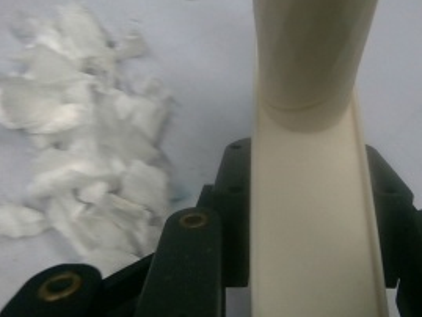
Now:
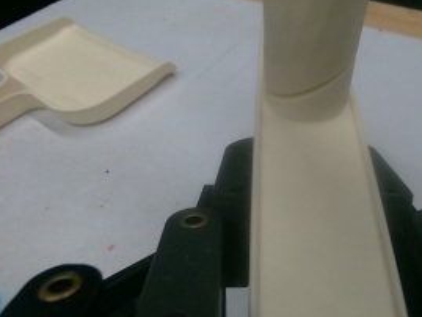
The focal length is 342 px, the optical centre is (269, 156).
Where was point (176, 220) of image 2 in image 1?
on the gripper
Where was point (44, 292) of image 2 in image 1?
on the gripper
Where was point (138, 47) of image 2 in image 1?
out of view
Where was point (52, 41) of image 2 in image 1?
out of view
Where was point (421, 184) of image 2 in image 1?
hidden
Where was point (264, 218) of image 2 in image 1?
moved
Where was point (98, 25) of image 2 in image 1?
out of view
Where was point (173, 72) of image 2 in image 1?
out of view
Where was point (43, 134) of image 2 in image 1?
out of view
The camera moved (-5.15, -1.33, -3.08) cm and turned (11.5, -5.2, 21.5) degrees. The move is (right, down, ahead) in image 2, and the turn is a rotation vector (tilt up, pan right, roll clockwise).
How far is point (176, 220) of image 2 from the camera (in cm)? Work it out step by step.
In image 1: it moves with the camera, so can't triangulate
Estimated depth ≈ 7.3 cm
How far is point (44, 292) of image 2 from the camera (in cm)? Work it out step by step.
In image 1: it moves with the camera, so can't triangulate
Estimated depth ≈ 5.7 cm
